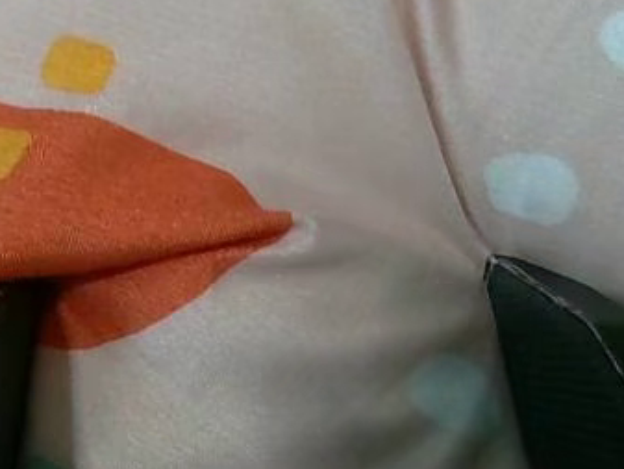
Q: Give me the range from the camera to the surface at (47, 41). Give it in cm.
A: 9.1
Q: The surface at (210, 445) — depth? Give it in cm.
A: 8.6
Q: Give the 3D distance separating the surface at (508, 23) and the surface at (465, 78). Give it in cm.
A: 0.9
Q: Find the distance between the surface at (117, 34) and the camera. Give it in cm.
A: 9.2
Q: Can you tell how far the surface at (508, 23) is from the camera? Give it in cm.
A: 9.9
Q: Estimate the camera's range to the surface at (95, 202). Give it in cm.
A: 8.8
